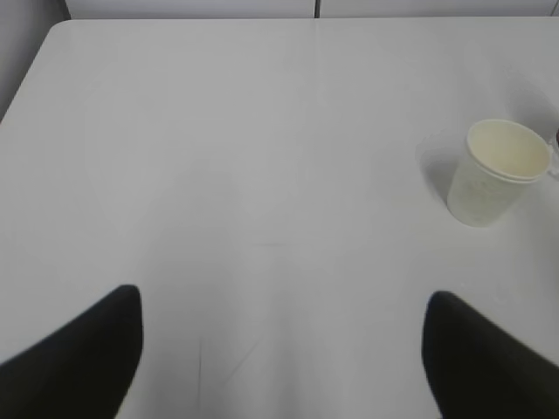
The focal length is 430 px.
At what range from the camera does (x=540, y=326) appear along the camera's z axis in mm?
364

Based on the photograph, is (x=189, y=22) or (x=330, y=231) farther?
(x=189, y=22)

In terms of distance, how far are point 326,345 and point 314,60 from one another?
41.6 centimetres

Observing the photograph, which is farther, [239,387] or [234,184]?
[234,184]

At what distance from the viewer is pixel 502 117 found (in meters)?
0.541

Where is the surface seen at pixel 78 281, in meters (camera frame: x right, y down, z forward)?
(-0.181, 0.075, 0.384)

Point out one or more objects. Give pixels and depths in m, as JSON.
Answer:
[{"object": "cup", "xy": [495, 171], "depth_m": 0.365}]

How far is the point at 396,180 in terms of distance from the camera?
0.470 m

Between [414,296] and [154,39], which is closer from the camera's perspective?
[414,296]

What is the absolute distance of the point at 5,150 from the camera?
48.7cm

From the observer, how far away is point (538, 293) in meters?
0.383

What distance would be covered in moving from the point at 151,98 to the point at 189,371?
35.7 cm

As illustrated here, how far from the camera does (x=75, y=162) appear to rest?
478 mm

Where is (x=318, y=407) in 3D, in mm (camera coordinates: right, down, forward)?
(27, 156, 321)

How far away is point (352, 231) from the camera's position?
42.5 centimetres

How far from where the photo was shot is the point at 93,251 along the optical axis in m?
0.404

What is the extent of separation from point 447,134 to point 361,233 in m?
0.190

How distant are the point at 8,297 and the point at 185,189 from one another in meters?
0.183
